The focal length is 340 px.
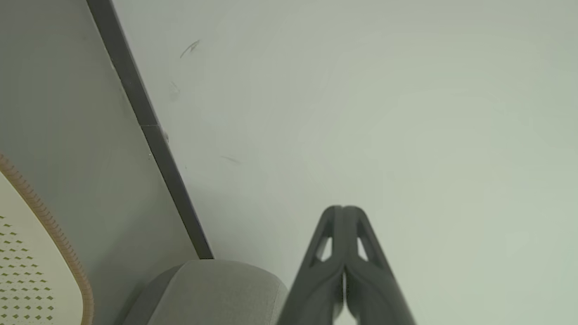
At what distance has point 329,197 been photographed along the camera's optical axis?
2.875 ft

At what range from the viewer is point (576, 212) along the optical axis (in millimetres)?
785

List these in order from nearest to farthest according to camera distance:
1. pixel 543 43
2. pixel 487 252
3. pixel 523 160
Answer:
pixel 543 43, pixel 523 160, pixel 487 252

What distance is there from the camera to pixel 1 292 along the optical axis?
0.445 metres

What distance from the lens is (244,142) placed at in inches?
33.38

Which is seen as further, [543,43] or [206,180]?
[206,180]

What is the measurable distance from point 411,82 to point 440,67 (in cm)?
6.8

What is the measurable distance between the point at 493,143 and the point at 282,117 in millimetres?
503

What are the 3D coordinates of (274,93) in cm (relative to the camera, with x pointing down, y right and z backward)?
(-14.9, -2.9, -78.7)

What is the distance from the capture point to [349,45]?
2.375ft

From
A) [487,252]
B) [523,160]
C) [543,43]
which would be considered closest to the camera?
[543,43]

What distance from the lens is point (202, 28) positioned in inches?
29.55

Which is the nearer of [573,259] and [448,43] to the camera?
[448,43]

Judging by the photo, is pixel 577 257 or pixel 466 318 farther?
pixel 466 318

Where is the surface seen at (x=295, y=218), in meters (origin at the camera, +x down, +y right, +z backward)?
(0.151, 0.019, -0.922)

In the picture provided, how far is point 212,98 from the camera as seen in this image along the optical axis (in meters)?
0.811

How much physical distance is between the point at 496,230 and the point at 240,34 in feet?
2.623

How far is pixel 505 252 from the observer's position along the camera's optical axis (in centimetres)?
87.1

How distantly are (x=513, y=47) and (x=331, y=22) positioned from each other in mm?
386

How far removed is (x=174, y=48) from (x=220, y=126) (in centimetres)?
18.3

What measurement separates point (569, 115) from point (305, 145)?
62.1cm

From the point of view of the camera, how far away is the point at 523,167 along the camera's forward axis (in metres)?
0.761

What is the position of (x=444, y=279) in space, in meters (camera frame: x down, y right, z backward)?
(0.351, 0.460, -0.941)
